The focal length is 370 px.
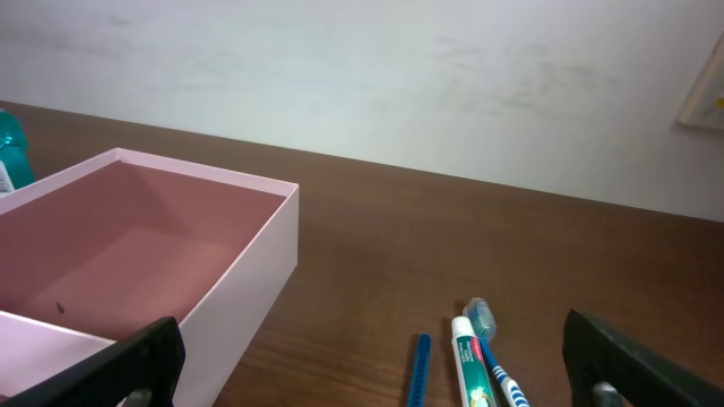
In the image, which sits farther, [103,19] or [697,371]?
[103,19]

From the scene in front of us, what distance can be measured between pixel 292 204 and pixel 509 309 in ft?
0.759

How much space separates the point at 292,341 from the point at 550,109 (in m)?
0.484

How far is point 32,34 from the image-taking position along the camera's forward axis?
642 mm

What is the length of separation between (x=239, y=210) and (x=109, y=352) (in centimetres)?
30.0

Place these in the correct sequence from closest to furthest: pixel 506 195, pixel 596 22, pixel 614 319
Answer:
1. pixel 614 319
2. pixel 596 22
3. pixel 506 195

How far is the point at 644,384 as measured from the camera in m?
0.062

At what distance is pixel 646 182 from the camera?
56.2 cm

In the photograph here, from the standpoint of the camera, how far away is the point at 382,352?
0.296 meters

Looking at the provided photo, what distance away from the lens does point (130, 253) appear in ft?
1.202

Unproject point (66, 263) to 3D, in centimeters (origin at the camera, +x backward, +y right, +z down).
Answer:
(-33.0, -26.6, 5.6)

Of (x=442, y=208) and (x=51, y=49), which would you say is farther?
(x=51, y=49)

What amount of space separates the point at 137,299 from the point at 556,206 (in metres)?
0.555

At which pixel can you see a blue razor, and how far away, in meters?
(419,367), 0.282 meters

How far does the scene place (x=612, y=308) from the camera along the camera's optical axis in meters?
0.371

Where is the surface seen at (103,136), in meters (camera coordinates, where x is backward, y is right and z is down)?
(-0.614, -0.431, -0.111)

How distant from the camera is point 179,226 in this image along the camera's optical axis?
390 millimetres

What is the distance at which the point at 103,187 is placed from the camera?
34.9 cm

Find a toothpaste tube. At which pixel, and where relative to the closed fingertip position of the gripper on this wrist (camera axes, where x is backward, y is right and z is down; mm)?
(471, 367), offset (-172, 82, 86)
